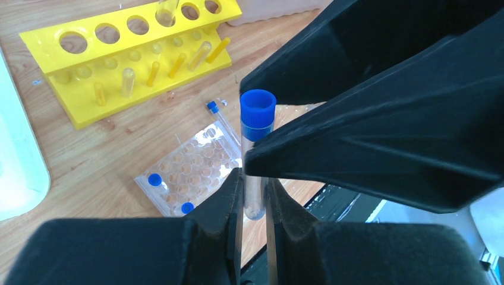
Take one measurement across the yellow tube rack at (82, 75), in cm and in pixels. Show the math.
Actual size ≈ 21.8 cm
Edges: (47, 81), (229, 40)
Size in the image = √((229 - 47)² + (81 - 40)²) = 187 px
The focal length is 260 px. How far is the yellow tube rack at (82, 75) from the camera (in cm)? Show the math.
Depth = focal length · actual size / size in the image = 260 · 21.8 / 187 = 30.3 cm
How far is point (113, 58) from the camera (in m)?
0.324
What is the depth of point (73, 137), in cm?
30.7
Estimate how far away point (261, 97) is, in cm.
9.2
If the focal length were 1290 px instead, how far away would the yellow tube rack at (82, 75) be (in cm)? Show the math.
Depth = focal length · actual size / size in the image = 1290 · 21.8 / 187 = 150.4 cm
